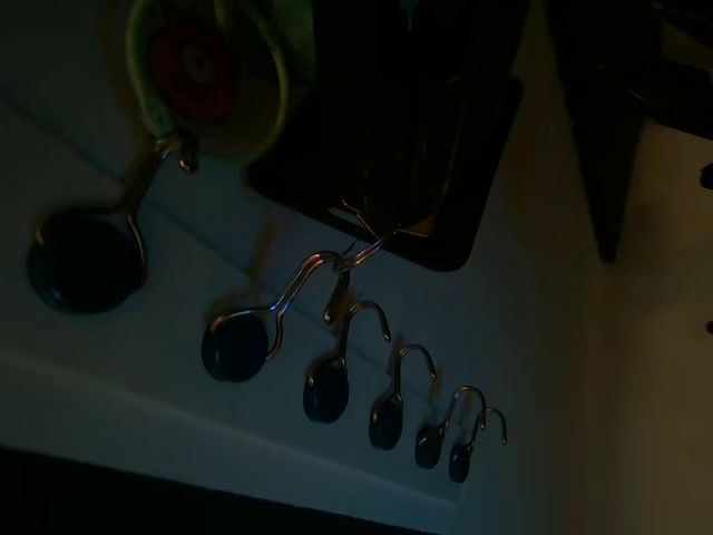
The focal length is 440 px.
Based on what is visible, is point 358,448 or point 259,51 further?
point 358,448

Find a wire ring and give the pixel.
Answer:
(359, 241)

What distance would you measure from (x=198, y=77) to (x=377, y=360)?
0.478 ft

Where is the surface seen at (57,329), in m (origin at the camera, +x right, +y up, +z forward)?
(-0.075, -0.013, 0.110)

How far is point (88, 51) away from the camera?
110 millimetres

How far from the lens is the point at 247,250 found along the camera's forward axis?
0.154 meters

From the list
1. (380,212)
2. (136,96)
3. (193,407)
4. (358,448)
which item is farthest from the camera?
(358,448)

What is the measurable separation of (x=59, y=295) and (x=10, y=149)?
3.5cm

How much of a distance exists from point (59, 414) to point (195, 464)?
0.158 ft

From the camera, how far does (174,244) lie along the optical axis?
0.433 feet

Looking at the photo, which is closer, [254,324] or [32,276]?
[32,276]

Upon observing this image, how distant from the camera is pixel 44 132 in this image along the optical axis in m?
0.105

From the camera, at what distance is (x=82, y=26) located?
0.108 meters

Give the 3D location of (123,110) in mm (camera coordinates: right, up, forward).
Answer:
(-63, 45, 117)

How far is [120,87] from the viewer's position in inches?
4.57

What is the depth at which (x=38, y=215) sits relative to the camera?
10.4cm

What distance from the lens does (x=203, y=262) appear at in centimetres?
14.1

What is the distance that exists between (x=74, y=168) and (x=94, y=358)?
0.163ft
